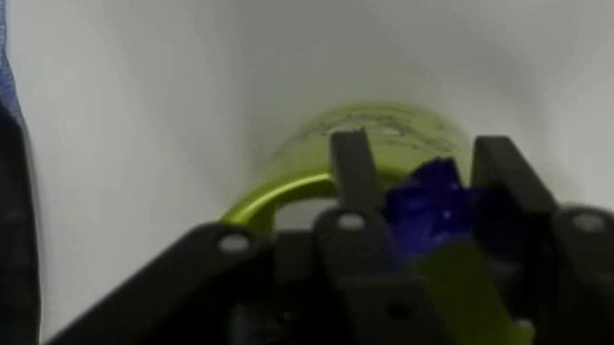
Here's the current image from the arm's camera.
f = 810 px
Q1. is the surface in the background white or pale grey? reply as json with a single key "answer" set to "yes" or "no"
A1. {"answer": "yes"}

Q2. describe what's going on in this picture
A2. a black gripper is holding a small blue-purple object by a yellow-green, cup-like container. they're over a plain pale surface, and the picture is dim and a bit blurry. there's something dark and a bit of blue along the left edge.

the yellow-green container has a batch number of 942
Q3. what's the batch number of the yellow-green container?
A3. 942

Q4. Which is farther from the spot the photo was taken from, pixel column 115, row 294 or pixel column 154, row 63?
A4. pixel column 154, row 63

Q5. I want to know how far the point near column 429, row 205 is from the camera. [millimetres] No need to be exact. Leave out the unit.
A5. 173

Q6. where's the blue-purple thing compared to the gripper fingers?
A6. between the gripper fingers

Q7. Can you tell how far pixel column 135, row 83 is from the camera in millimetres? No need to be exact. Leave out the unit.
A7. 293

